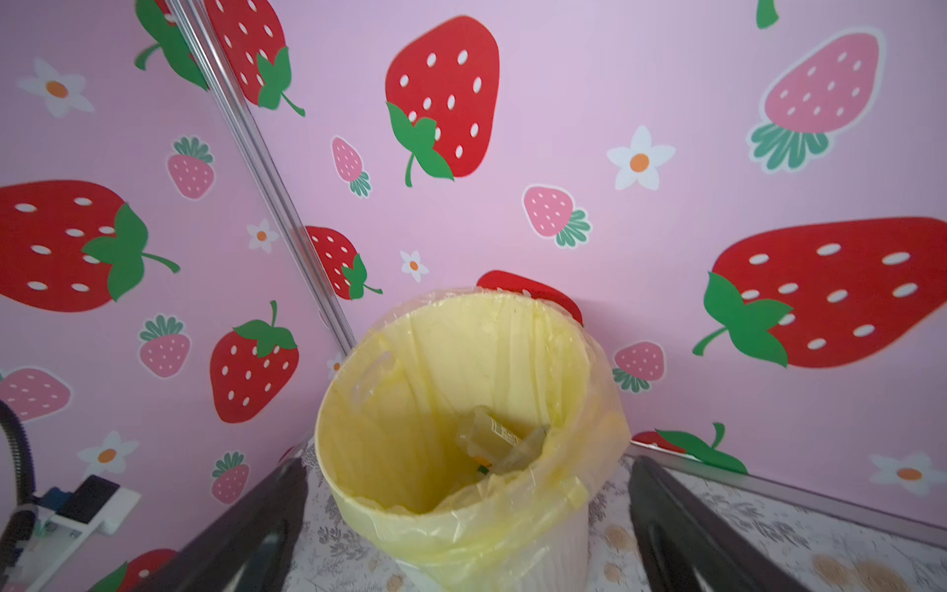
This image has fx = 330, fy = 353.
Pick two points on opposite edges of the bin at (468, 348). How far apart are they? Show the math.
Physical size ~ 26.1 cm
Edge pixels: (315, 440), (629, 440)
Size in pixels = 629 - 315 = 314 px
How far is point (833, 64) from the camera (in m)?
0.260
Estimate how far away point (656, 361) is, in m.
0.462
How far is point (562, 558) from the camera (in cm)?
29.7
